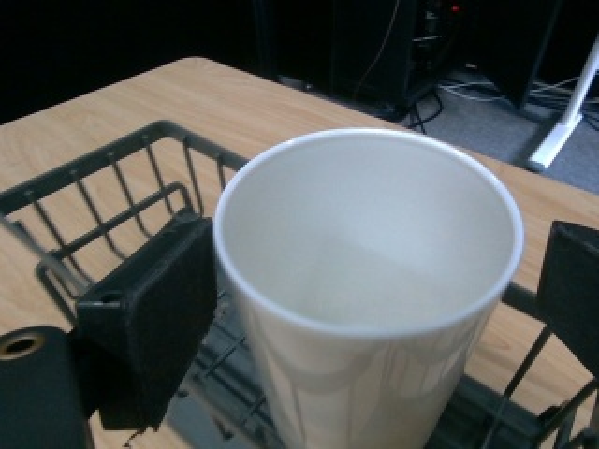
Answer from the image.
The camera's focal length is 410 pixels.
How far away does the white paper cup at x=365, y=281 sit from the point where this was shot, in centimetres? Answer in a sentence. Relative to the camera, the white paper cup at x=365, y=281 sits at a depth of 14.7cm.
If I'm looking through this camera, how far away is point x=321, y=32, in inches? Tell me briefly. In camera coordinates, point x=321, y=32 has a depth of 51.3in.
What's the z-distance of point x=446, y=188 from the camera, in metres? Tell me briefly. The distance between the lens and point x=446, y=188 is 0.117m.
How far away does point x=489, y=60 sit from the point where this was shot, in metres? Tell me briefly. Point x=489, y=60 appears at a camera distance of 1.642m.
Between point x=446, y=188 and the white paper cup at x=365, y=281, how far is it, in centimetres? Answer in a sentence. The straight-line distance between the white paper cup at x=365, y=281 and point x=446, y=188 is 4.7cm.
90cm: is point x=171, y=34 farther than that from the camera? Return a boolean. True
